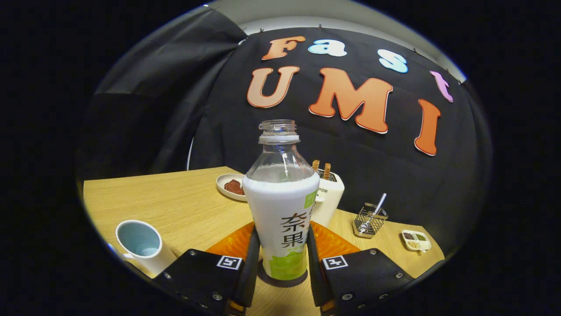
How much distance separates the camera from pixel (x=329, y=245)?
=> ~0.088 m
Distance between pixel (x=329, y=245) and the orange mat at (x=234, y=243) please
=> ~0.073 m
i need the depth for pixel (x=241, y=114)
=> ~0.693 m
